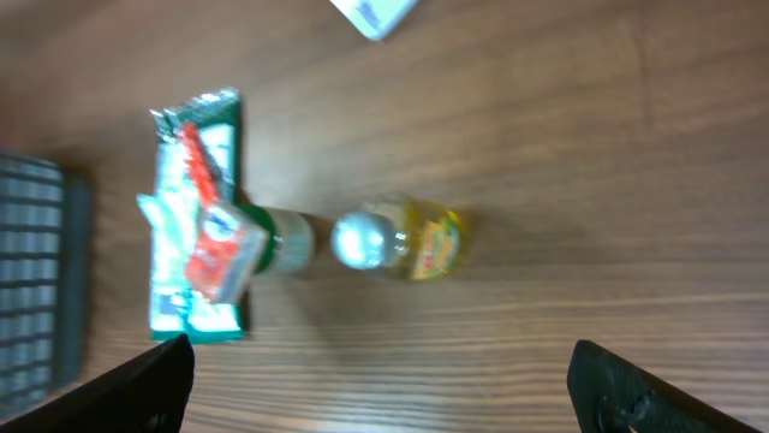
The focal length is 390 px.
Forward distance along the gripper's pointing direction, fingertips to the green packet?
A) 0.30 m B) 0.46 m C) 0.19 m D) 0.12 m
-> A) 0.30 m
Is the green packet leftwards compared to the claw?
A) Yes B) No
-> A) Yes
What's the spacing between the jaw tips and the bottle seen at x=397, y=239?
A) 0.26 m B) 1.11 m C) 0.54 m D) 0.12 m
-> D) 0.12 m
